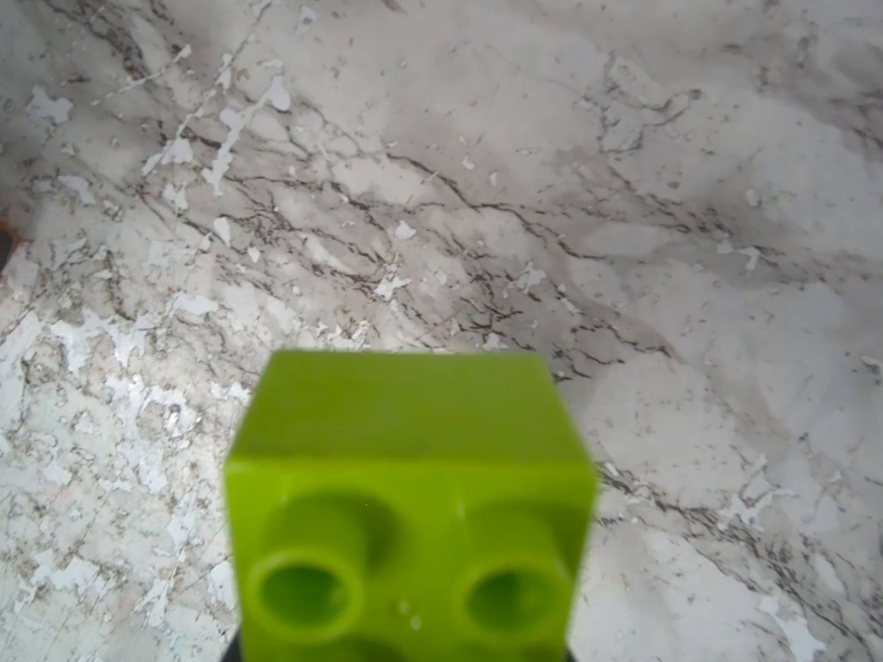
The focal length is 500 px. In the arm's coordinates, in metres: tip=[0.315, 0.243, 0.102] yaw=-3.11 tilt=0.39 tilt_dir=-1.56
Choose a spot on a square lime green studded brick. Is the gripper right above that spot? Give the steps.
Square lime green studded brick: at (410, 479)
Where the gripper would land: (385, 585)
Offset right in the picture ≈ 0.002 m
Offset up in the picture ≈ 0.035 m
Picture right, in the arm's axes = (cos(yaw), sin(yaw)) = (cos(-3.11), sin(-3.11)) = (-1.000, -0.032)
Picture up, in the arm's axes = (-sin(yaw), cos(yaw)) = (0.032, -1.000)
Move = offset right × picture right + offset up × picture up = 0.002 × (-1.000, -0.032) + 0.035 × (0.032, -1.000) = (-0.001, -0.035) m
New position = tip + move = (0.315, 0.243) + (-0.001, -0.035) = (0.314, 0.208) m
Length of the move = √((-0.001)² + (-0.035)²) = 0.035 m
Lined up (within 0.02 m)? 0.035 ≥ 0.02, so no
